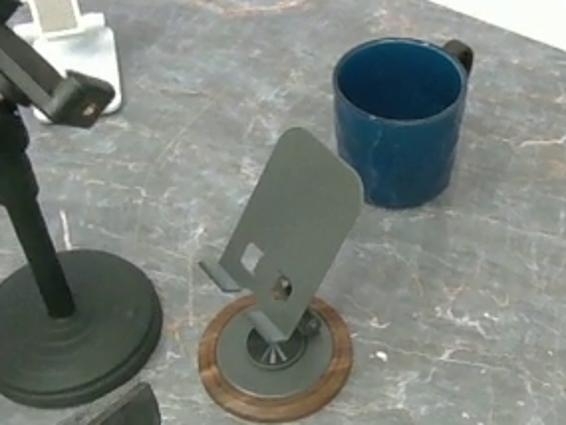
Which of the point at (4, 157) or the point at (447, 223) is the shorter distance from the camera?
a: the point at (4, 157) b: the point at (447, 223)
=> a
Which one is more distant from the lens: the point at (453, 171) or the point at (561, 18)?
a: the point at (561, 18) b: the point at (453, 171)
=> a
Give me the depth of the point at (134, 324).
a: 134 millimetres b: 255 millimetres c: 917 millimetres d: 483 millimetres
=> d
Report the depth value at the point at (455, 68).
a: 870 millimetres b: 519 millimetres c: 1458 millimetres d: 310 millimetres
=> b
